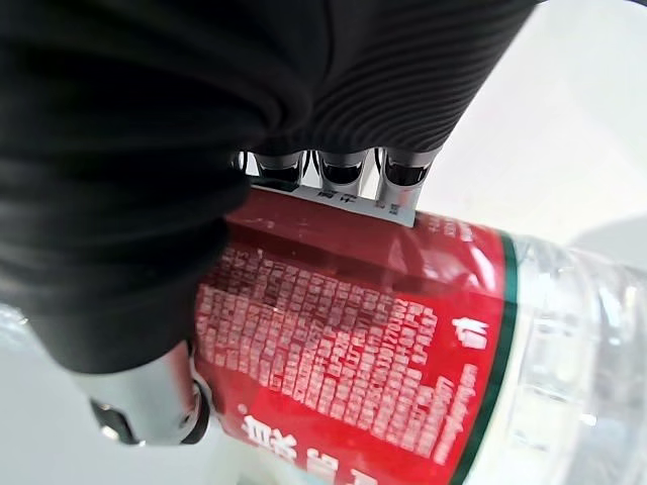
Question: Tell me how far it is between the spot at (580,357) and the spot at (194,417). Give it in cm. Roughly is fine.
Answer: Around 10 centimeters.

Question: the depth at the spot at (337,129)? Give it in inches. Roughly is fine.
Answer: Around 3 inches.

